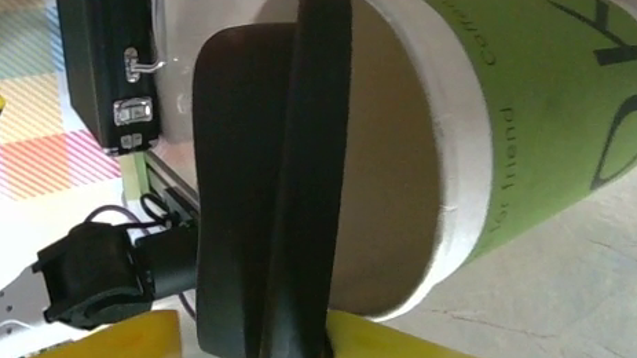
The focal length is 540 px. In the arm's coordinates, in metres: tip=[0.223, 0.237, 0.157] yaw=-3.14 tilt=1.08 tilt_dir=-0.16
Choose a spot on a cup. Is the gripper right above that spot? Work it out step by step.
Cup: pixel (502, 99)
Spot straight below the gripper: (414, 278)
Gap right in the picture ~ 0.001 m
Gap up in the picture ~ 0.035 m
Picture right, in the arm's axes = (cos(yaw), sin(yaw)) = (cos(-3.14), sin(-3.14)) = (-1.000, -0.002)
Picture up, in the arm's axes = (-sin(yaw), cos(yaw)) = (0.002, -1.000)
Move = gap right * picture right + gap up * picture up = 0.001 * (-1.000, -0.002) + 0.035 * (0.002, -1.000) = (-0.001, -0.035) m
Goal = tip + move = (0.223, 0.237) + (-0.001, -0.035) = (0.222, 0.202) m
Distance to move = sqrt((-0.001)**2 + (-0.035)**2) = 0.035 m
Lined up (within 0.02 m)? 0.035 >= 0.02, so no
